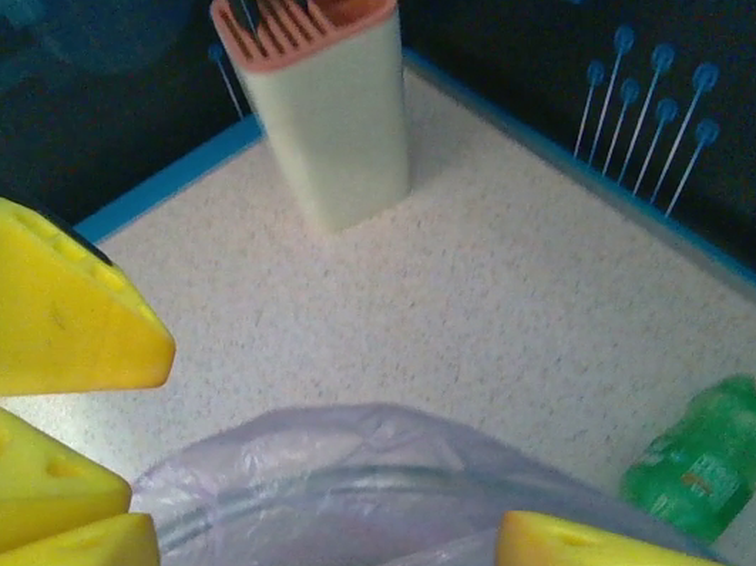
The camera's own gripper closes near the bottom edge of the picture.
How far are the gripper fingertips from the green bottle seen at (696,477)? Reply in plain English.

33.9 centimetres in a straight line.

